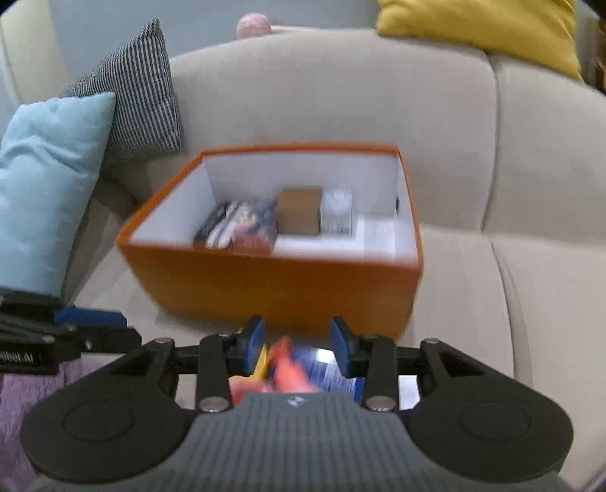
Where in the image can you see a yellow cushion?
(484, 27)

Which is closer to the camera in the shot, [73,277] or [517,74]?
[517,74]

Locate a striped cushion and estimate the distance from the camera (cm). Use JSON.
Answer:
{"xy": [132, 90], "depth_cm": 35.6}

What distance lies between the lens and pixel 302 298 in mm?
249

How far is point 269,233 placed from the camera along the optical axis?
0.380 meters

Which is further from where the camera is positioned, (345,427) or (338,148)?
(338,148)

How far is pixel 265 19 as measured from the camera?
1.450 feet

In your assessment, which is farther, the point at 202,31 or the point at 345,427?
the point at 202,31

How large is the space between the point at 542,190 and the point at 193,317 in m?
0.580

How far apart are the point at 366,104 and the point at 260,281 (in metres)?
0.312

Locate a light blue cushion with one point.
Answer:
(41, 181)

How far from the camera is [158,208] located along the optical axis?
1.017 ft

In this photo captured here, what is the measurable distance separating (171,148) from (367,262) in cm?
41.6

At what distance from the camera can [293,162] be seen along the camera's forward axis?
395 mm

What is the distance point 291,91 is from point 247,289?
0.323 metres

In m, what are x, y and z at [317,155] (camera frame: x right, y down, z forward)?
(0.015, -0.134, 0.380)

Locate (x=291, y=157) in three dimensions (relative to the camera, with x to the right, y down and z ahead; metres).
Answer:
(-0.022, -0.134, 0.389)

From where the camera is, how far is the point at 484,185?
0.386 metres

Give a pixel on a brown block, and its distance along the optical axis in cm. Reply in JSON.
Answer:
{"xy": [299, 215], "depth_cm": 38.3}

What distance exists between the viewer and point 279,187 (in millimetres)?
427

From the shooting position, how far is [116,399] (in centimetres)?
4.7
